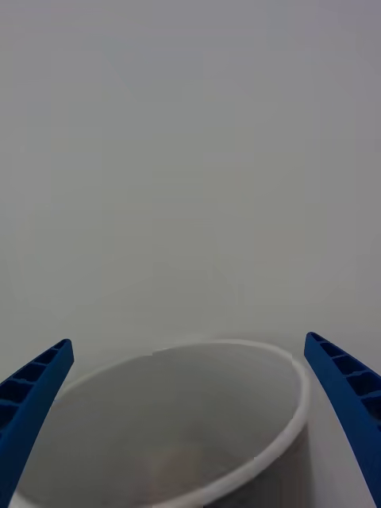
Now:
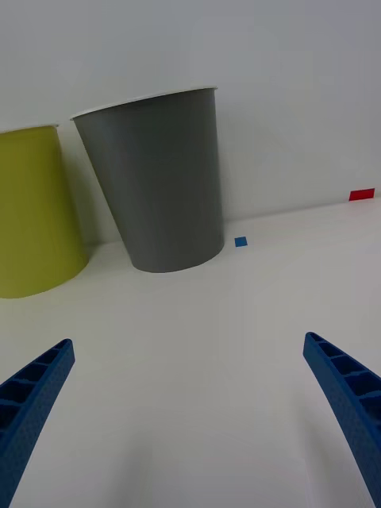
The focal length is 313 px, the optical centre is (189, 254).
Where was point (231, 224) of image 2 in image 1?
out of view
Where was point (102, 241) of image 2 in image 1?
out of view
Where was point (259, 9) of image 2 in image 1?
[343, 214]
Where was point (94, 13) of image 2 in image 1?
[99, 226]
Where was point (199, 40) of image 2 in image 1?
[251, 255]
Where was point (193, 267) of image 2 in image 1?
out of view
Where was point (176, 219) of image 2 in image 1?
out of view
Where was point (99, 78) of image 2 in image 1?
[100, 305]
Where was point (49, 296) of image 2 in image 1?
out of view
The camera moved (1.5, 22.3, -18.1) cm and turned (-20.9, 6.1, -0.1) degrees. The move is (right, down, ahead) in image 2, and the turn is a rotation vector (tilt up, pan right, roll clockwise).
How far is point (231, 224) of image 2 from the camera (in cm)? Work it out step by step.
Same point in image 1: out of view, so can't triangulate
Depth by eye: about 59.7 cm
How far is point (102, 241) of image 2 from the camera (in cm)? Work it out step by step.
Same point in image 1: out of view, so can't triangulate
Depth by eye: about 63.5 cm
